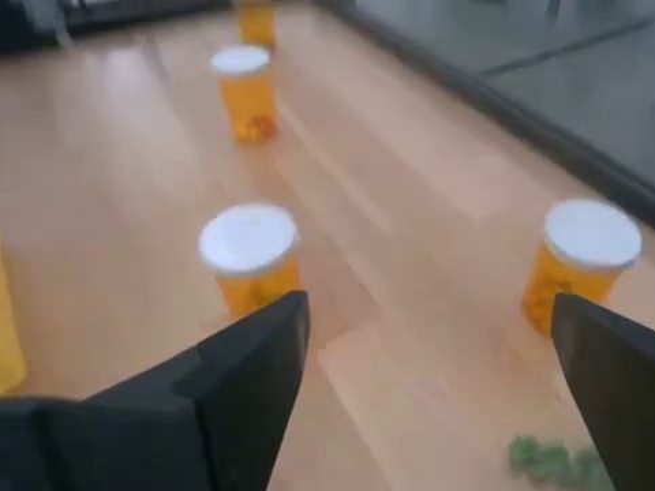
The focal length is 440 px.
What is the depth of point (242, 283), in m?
0.202
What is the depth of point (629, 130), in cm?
203.2
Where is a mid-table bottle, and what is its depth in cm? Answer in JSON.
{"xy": [250, 259], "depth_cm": 19.6}
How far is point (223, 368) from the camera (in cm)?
6.7
